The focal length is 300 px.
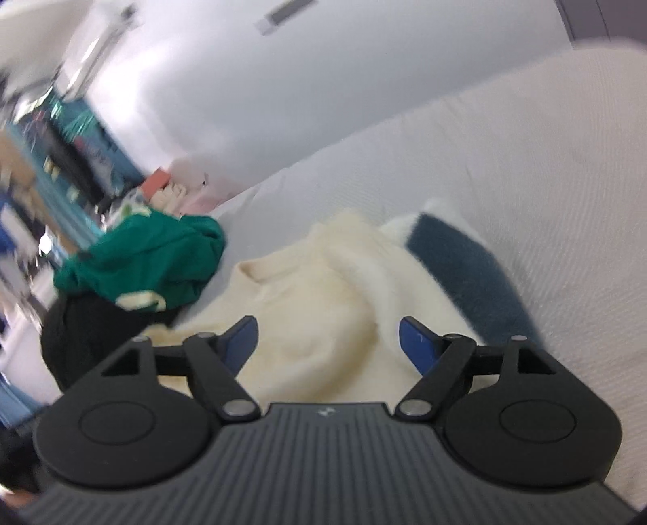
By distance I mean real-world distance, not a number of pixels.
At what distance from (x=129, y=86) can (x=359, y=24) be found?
1.54 m

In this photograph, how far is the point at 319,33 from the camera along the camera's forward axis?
1323mm

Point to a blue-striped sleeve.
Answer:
(465, 263)

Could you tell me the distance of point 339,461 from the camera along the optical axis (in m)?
0.04

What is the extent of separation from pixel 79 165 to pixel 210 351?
187.5 centimetres

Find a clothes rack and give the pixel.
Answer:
[49,133]

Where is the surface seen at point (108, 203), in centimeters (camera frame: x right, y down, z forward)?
(-133.3, -27.5, 146.4)

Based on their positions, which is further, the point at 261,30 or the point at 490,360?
the point at 261,30

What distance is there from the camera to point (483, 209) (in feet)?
0.96

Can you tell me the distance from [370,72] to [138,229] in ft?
4.71

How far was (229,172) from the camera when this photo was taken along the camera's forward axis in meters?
1.92

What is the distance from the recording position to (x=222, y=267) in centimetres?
57.4

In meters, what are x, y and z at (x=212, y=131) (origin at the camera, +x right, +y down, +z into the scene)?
(-0.746, -0.757, 1.734)

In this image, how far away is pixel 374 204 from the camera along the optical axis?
425 mm

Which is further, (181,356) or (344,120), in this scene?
(344,120)

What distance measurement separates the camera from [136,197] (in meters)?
1.57

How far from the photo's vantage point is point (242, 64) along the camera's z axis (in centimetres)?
144.0

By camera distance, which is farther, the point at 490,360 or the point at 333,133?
the point at 333,133

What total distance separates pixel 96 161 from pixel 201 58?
86.0 cm
